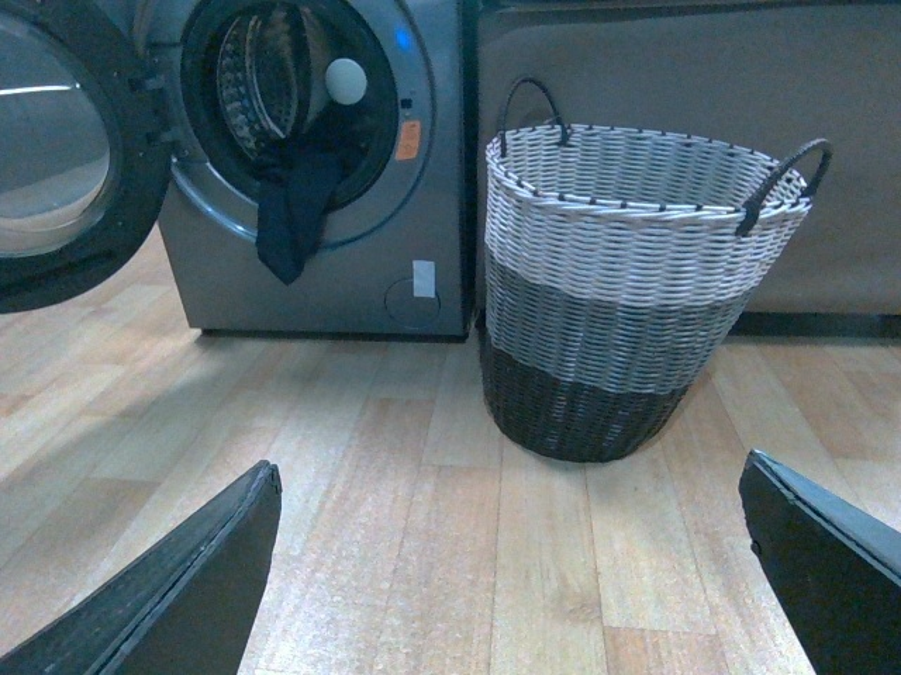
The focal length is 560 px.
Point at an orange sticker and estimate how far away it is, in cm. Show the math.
Position in the image: (411, 132)
Edges: (406, 159), (413, 121)
Apparent size = sqrt((413 - 406)**2 + (159 - 121)**2) = 39 px
Physical size ~ 6.4 cm
Depth = focal length * physical size / apparent size = 560 * 6.4 / 39 = 91.9 cm
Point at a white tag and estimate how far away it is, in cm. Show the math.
Position in the image: (424, 267)
Edges: (423, 260), (423, 297)
Apparent size = 297 - 260 = 37 px
Physical size ~ 7.4 cm
Depth = focal length * physical size / apparent size = 560 * 7.4 / 37 = 112.0 cm
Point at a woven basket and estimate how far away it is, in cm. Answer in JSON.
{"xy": [634, 239], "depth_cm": 65.5}
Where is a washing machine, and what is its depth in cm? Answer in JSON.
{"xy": [145, 108], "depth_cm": 90.6}
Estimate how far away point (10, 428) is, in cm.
97.9
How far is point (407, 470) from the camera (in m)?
0.883
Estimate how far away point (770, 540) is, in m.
0.092
